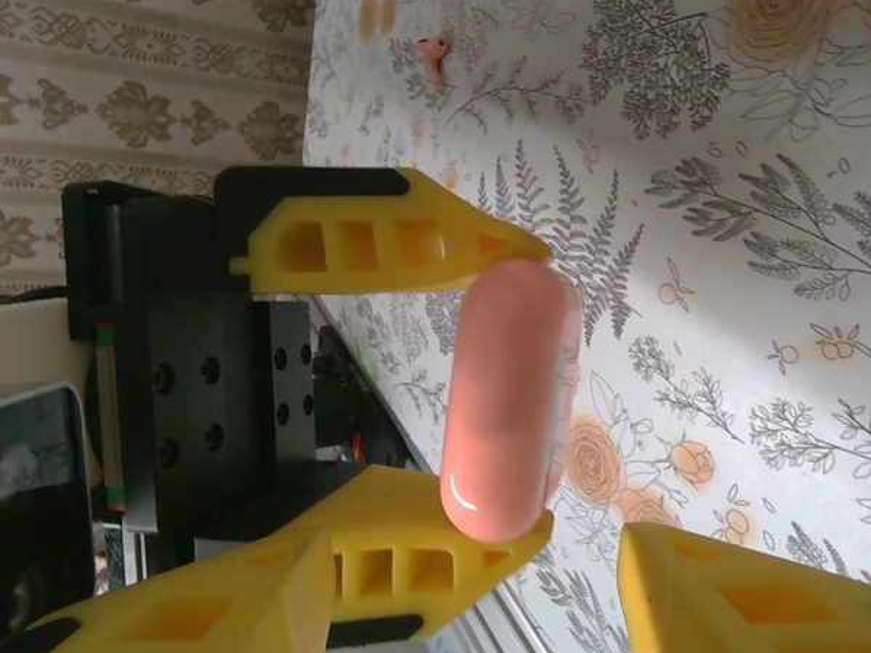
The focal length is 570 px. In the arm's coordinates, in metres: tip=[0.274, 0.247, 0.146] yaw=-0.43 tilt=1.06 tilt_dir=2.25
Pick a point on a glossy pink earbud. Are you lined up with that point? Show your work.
Glossy pink earbud: at (431, 50)
Where the gripper would land if lowered vertically: (867, 439)
Offset right in the picture ≈ -0.234 m
Offset up in the picture ≈ 0.203 m
Picture right, in the arm's axes = (cos(yaw), sin(yaw)) = (cos(-0.43), sin(-0.43)) = (0.909, -0.417)
Picture up, in the arm's axes = (-sin(yaw), cos(yaw)) = (0.417, 0.909)
Move = offset right × picture right + offset up × picture up = -0.234 × (0.909, -0.417) + 0.203 × (0.417, 0.909) = (-0.128, 0.282) m
Goal = tip + move = (0.274, 0.247) + (-0.128, 0.282) = (0.146, 0.529) m
Distance to move = √((-0.128)² + 0.282²) = 0.310 m
Lined up (within 0.02 m)? 0.310 ≥ 0.02, so no
